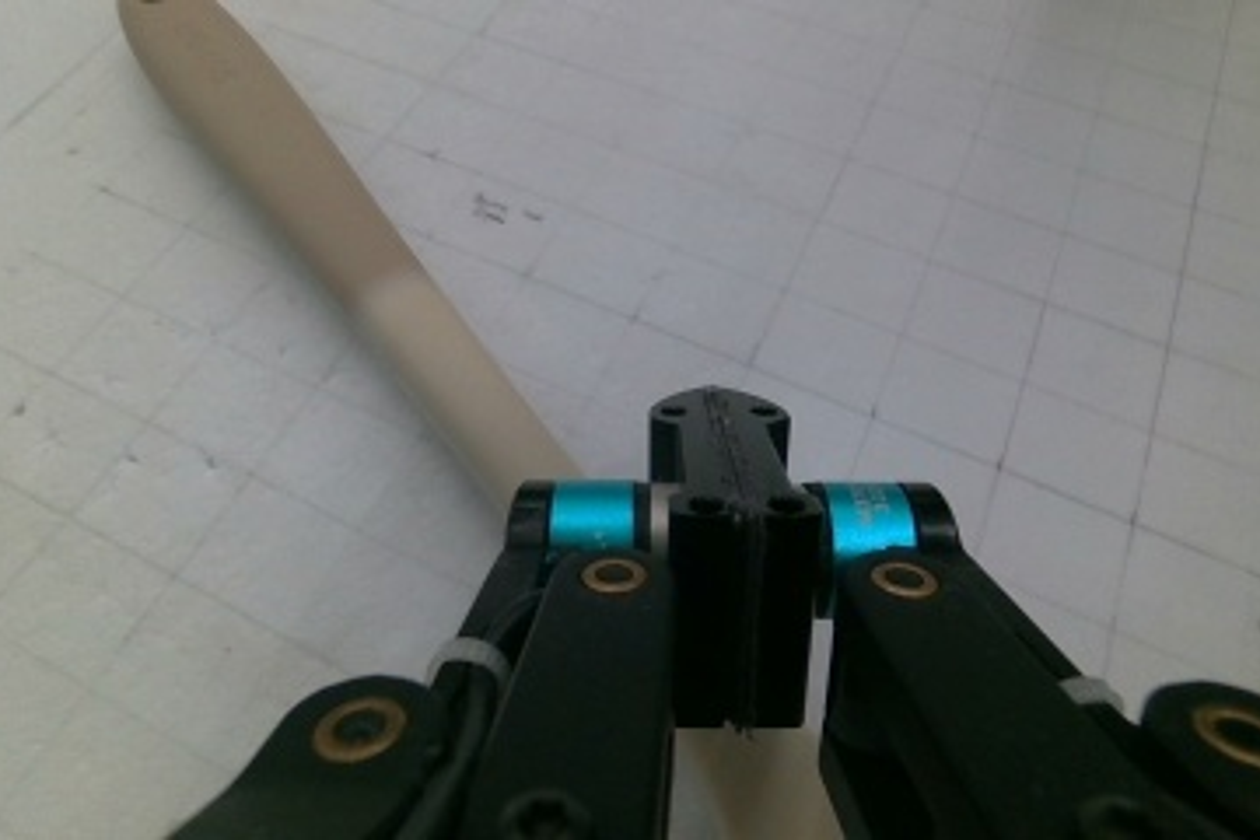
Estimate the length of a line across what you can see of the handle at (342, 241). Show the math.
Actual size: about 1.7 cm
Edge pixels: (314, 265), (379, 212)
Size in the image = sqrt((379 - 314)^2 + (265 - 212)^2) = 84 px
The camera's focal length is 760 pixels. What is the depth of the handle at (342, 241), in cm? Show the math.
Depth = focal length * actual size / size in the image = 760 * 1.7 / 84 = 15.4 cm
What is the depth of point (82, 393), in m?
0.140
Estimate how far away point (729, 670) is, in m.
0.073
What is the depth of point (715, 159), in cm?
16.7
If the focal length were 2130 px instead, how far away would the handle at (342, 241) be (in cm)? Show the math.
Depth = focal length * actual size / size in the image = 2130 * 1.7 / 84 = 43.1 cm
